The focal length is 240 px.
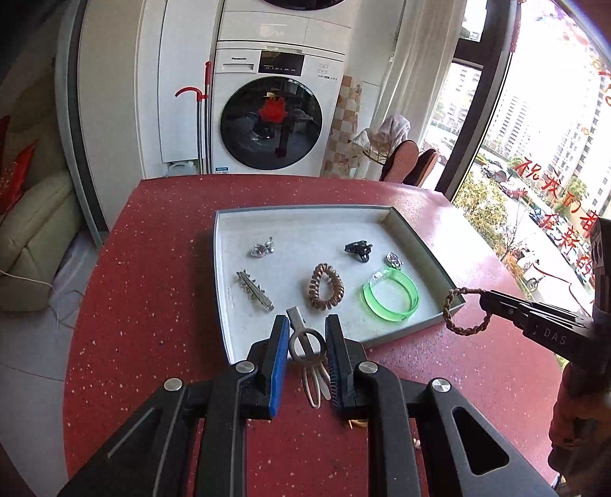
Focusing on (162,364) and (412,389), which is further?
(162,364)

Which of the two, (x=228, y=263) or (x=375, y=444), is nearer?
(x=375, y=444)

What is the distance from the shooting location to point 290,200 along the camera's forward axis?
0.42m

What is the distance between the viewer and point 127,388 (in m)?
0.15

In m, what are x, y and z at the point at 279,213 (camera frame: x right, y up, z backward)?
(-0.037, 0.050, -0.336)

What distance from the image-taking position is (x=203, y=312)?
233mm

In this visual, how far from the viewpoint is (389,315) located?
0.26 meters

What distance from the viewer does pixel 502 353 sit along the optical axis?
0.24 metres

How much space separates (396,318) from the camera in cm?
25.9

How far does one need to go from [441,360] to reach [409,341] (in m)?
0.05

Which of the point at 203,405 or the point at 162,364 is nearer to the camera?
the point at 203,405

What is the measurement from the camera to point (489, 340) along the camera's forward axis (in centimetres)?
25.7

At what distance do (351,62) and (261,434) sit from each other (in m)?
1.48

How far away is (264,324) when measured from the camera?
0.764 feet

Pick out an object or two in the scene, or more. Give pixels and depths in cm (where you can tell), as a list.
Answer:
- metal hair clip [307,346]: 12.3 cm
- red table [151,306]: 22.3 cm
- grey tray [224,306]

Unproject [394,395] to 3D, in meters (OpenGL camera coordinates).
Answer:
(0.028, -0.046, -0.060)

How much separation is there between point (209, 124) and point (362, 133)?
707 millimetres

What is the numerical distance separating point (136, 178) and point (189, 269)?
771mm
